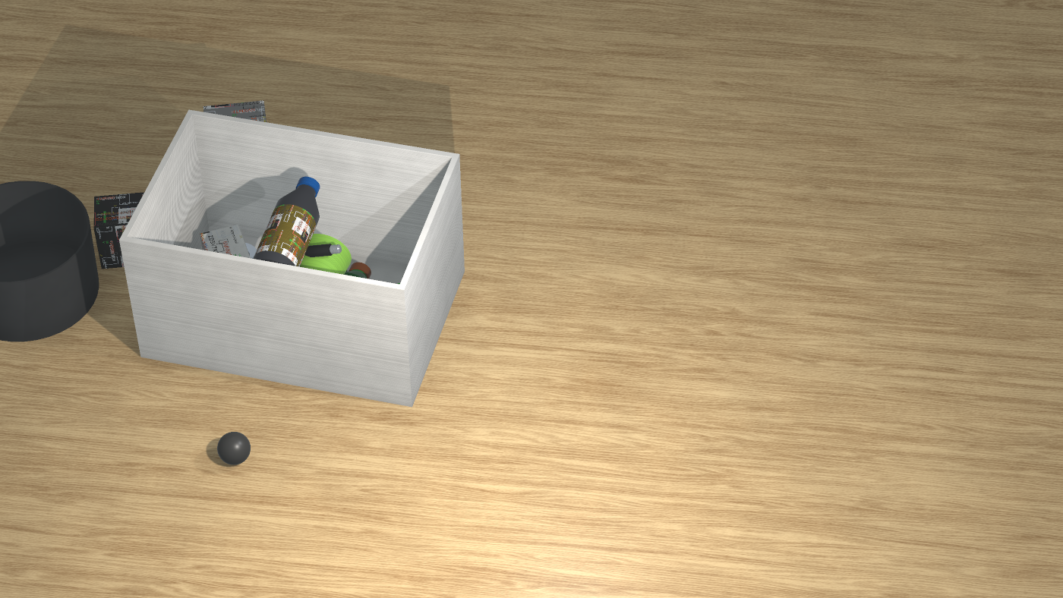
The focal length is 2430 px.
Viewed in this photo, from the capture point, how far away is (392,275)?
3.365 metres

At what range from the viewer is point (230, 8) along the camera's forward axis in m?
3.785

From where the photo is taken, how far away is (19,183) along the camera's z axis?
10.966ft

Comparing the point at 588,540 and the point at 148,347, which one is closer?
the point at 588,540

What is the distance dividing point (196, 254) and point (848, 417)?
34.31 inches

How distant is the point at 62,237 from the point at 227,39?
492 millimetres

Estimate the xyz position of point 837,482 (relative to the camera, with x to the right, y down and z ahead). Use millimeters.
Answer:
(390, 234, 3099)

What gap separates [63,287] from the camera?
3.250 metres

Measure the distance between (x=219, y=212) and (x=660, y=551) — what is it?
0.831 m

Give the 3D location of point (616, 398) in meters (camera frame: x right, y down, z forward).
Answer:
(0.113, 0.132, 3.204)

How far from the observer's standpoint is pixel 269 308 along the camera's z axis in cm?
313.0

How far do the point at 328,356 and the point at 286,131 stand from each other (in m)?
0.318

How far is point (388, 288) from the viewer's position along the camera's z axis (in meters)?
3.046

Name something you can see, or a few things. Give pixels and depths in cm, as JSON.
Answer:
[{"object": "bottle", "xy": [291, 225], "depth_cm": 315.8}]

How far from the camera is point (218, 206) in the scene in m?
3.393

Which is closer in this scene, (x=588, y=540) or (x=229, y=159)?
(x=588, y=540)

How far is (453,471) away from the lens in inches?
122.78

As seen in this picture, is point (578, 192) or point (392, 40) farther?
point (392, 40)
